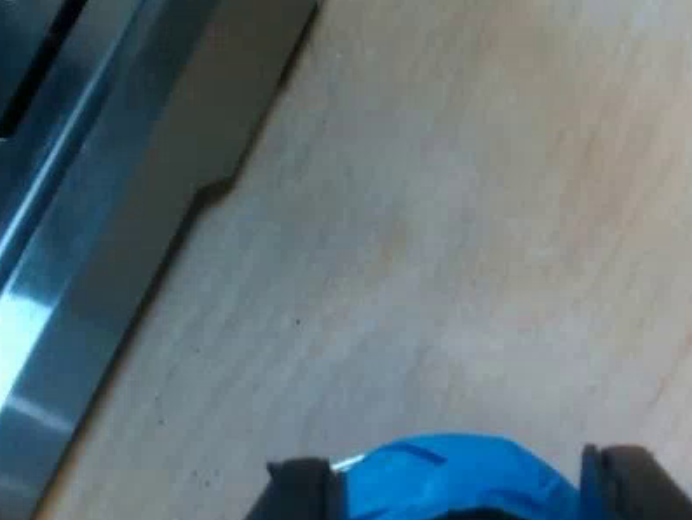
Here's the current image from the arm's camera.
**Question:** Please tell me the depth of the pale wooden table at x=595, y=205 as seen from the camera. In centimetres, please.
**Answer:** Roughly 28.8 cm.

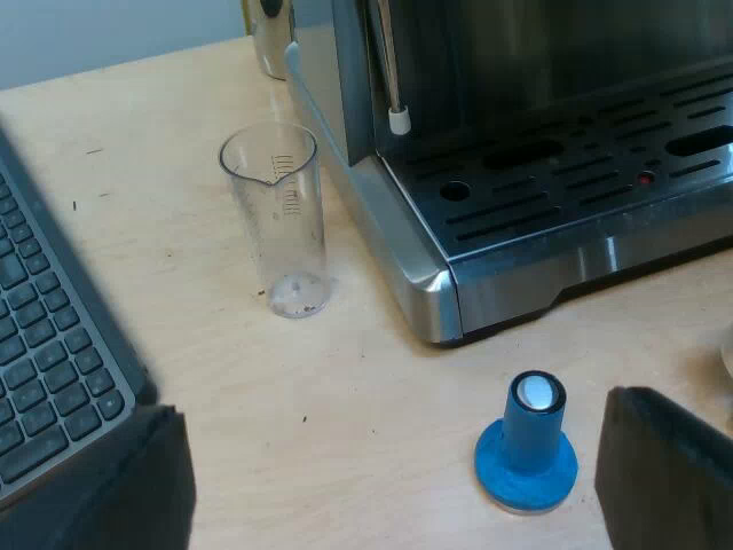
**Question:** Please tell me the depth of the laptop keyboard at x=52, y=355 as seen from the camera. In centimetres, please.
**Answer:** Roughly 40.8 cm.

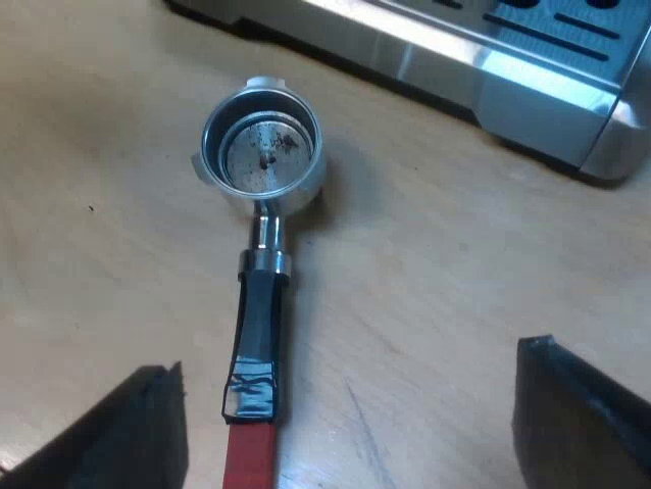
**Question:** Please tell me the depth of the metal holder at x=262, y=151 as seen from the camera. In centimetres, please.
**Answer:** Roughly 31.9 cm.

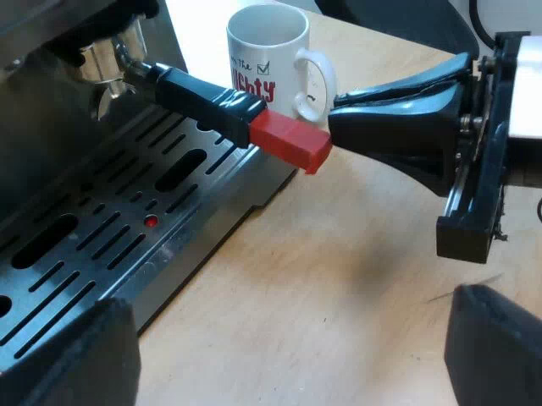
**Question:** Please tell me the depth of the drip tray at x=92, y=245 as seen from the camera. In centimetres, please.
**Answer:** Roughly 37.5 cm.

